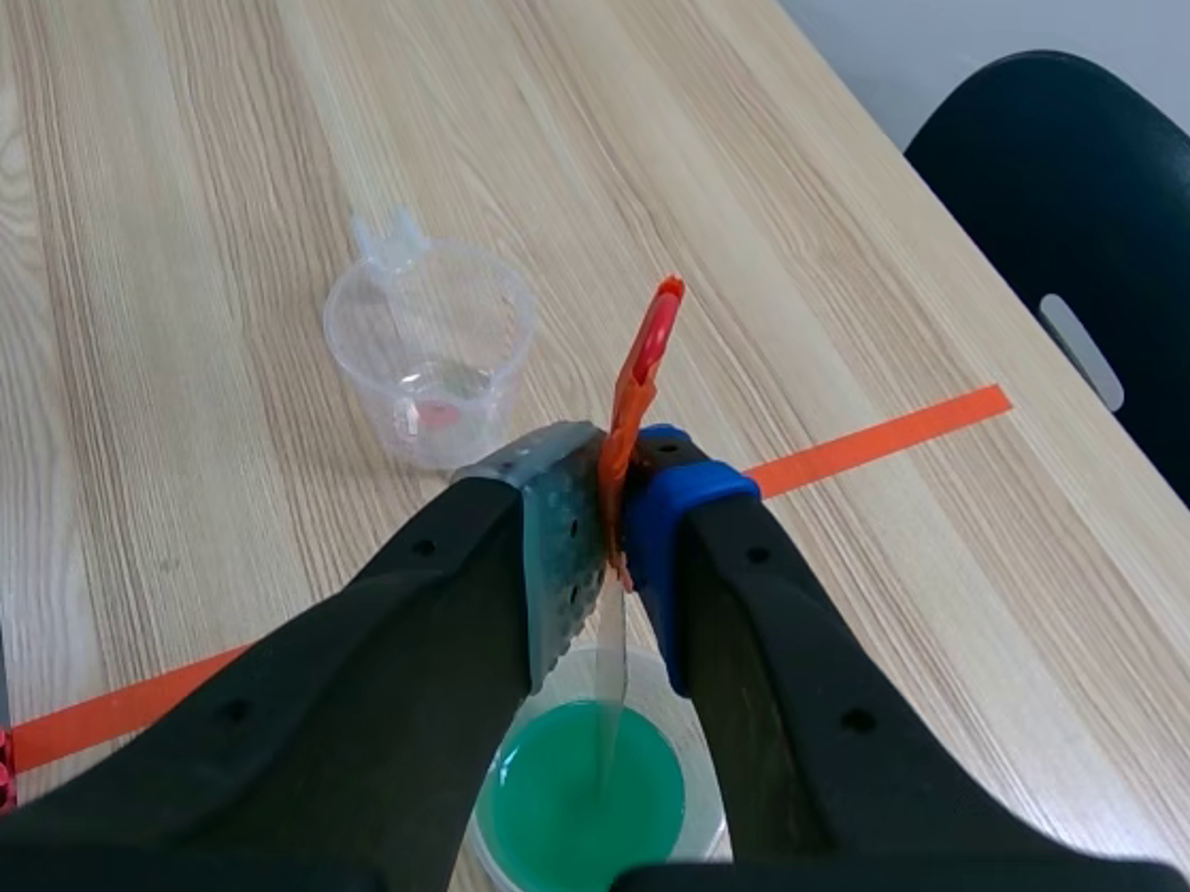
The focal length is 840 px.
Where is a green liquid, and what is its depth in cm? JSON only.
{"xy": [560, 833], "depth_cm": 34.9}
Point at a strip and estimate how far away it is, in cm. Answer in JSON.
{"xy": [120, 712], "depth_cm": 35.0}
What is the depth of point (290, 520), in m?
0.407
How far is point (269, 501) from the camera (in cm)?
40.9
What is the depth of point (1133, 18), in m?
0.836
